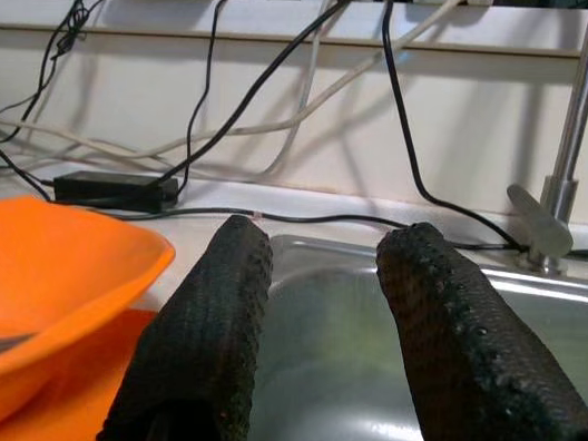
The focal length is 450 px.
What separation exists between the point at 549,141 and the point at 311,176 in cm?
25.6

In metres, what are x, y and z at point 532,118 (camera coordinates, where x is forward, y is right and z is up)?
(0.446, 0.245, 0.105)

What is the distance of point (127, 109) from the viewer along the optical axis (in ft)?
1.830

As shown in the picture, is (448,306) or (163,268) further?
(163,268)

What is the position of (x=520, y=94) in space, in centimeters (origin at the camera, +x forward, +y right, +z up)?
(44.3, 23.1, 12.9)

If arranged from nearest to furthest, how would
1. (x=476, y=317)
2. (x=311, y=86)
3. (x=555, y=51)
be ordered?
1. (x=476, y=317)
2. (x=555, y=51)
3. (x=311, y=86)

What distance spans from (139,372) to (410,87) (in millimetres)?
461

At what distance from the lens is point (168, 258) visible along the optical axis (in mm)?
191

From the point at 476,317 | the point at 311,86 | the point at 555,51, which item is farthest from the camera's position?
the point at 311,86

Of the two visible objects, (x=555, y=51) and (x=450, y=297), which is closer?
(x=450, y=297)

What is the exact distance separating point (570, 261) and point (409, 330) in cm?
44.9

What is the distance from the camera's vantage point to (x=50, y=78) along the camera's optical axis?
22.85 inches

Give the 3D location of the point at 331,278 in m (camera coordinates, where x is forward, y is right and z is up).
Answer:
(0.401, 0.034, -0.052)

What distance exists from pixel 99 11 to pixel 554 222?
53.0cm

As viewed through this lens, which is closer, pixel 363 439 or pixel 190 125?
pixel 363 439

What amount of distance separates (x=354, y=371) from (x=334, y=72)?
307 mm

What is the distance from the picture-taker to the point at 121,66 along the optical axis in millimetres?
548

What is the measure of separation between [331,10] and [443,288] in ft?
1.342

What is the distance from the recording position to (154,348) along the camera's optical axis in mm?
63

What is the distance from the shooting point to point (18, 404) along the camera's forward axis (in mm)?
174

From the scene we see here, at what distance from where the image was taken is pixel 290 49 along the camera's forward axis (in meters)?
0.415

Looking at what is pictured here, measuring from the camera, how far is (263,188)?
1.763 feet

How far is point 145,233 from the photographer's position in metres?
0.235
